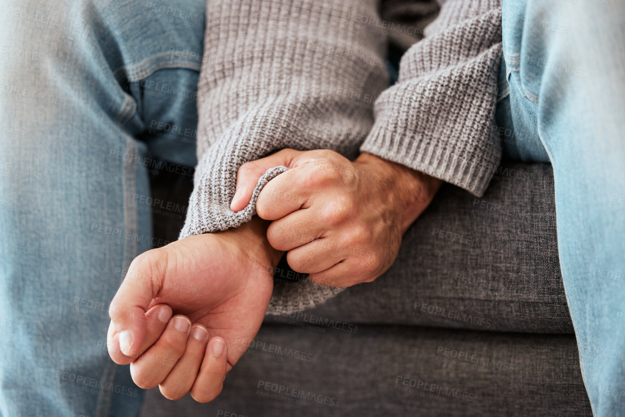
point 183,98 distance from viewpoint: 51.2 cm
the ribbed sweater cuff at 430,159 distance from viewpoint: 46.4 cm
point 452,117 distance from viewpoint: 46.2 cm
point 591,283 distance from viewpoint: 32.7 cm
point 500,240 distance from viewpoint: 47.1 cm
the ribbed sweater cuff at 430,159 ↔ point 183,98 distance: 25.7 cm
